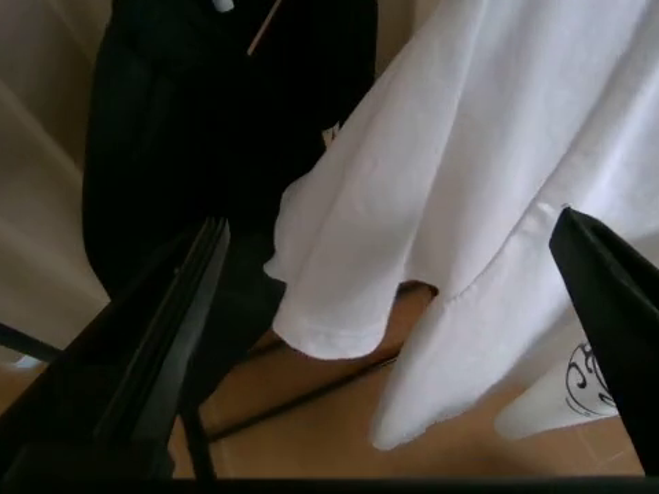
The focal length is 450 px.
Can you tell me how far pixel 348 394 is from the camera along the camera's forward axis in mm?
1139

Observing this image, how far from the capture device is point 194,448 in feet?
3.558

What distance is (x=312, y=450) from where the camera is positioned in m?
1.083

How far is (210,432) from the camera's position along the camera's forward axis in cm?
111.9

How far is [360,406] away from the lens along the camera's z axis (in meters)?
1.123

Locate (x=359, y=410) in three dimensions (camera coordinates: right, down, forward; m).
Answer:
(0.078, 0.416, 1.118)

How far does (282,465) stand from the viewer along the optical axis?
3.526 ft

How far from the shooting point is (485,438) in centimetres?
105.6

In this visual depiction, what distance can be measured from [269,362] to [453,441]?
507mm

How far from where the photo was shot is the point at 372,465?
1055 mm

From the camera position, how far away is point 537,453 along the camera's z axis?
1032 millimetres

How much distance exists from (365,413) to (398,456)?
4.97 inches

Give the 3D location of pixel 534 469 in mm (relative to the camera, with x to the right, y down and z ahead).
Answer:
(482, 523, 1000)

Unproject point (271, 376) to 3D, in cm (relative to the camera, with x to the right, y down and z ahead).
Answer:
(-14.9, 34.1, 117.4)

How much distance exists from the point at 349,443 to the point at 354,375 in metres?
0.166
